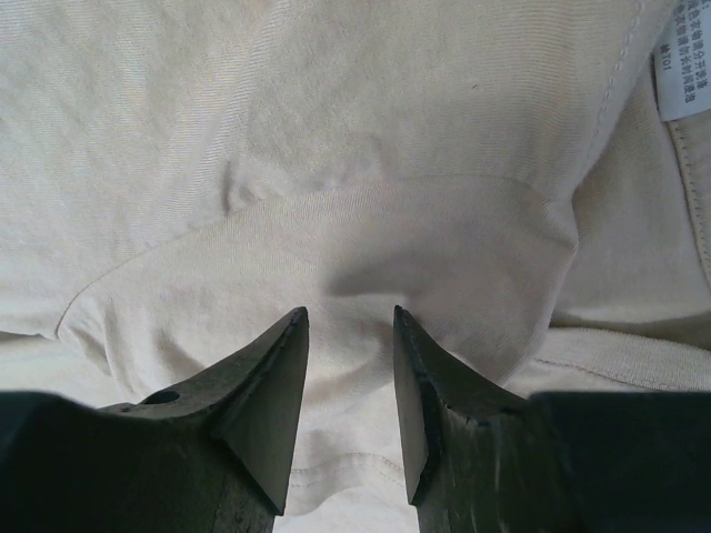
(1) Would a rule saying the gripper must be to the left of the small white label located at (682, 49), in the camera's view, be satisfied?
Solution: yes
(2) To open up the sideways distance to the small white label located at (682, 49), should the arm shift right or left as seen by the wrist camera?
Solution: left
